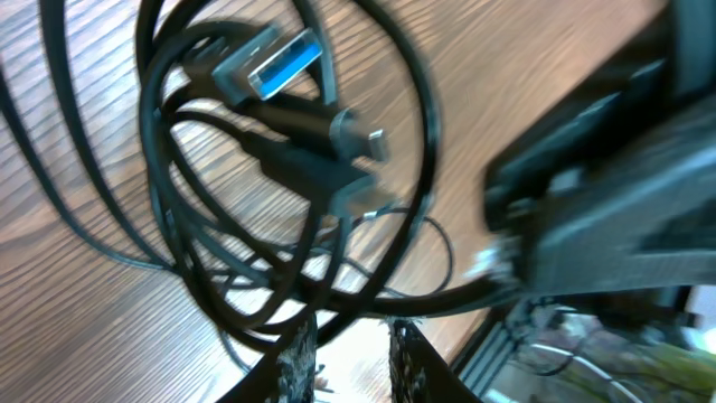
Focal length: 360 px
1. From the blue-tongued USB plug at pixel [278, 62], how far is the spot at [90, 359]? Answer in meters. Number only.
0.251
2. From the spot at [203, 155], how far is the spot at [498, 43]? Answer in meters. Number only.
0.340
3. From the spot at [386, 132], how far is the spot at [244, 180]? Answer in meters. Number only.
0.138
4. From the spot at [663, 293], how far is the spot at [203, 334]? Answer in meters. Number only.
0.398
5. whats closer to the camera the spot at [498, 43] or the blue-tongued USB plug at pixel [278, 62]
blue-tongued USB plug at pixel [278, 62]
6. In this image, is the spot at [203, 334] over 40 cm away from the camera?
no
